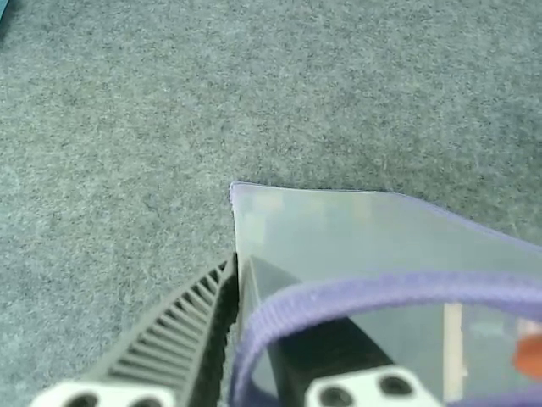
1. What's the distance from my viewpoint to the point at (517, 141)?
12.3 in
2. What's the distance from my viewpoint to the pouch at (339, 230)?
10.4 in
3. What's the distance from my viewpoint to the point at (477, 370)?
9.7 in
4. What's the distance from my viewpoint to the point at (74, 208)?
11.1 in
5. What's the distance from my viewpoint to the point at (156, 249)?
10.9 in
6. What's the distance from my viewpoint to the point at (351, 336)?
3.7 in
